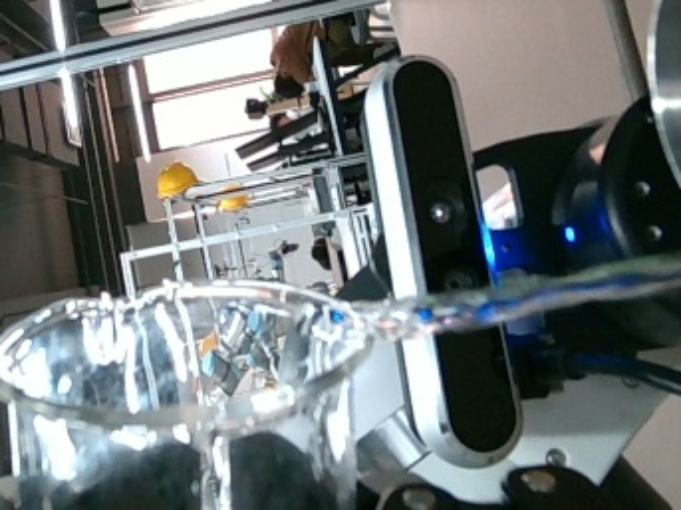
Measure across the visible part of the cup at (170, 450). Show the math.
Physical size ≈ 4.7 cm
Endpoints: (14, 450), (354, 450)
Apparent size = 354 − 14 = 340 px
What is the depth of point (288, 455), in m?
0.099
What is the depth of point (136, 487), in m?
0.094
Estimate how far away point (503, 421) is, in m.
0.178
